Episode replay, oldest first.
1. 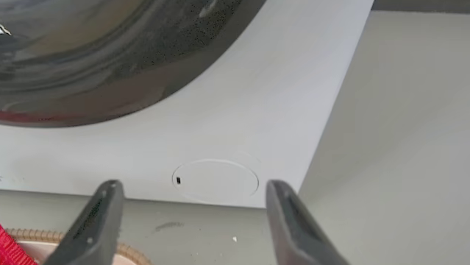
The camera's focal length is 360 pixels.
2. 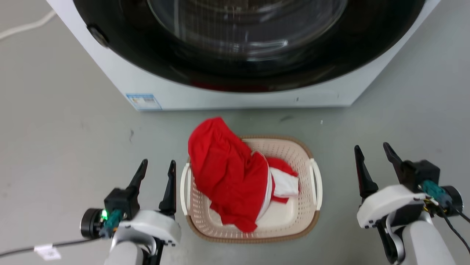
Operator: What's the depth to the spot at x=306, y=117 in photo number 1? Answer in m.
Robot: Around 0.416 meters.
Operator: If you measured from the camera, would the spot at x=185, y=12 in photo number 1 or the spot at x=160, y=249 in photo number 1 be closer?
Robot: That would be the spot at x=185, y=12 in photo number 1.
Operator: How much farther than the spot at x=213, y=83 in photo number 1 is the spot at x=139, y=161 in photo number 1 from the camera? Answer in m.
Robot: Around 0.098 meters deeper.
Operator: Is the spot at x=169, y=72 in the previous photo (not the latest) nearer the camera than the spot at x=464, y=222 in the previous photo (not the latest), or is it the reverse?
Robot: The spot at x=169, y=72 in the previous photo (not the latest) is the nearer one.
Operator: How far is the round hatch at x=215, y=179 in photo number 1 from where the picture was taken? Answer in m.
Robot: The depth is 0.506 meters.
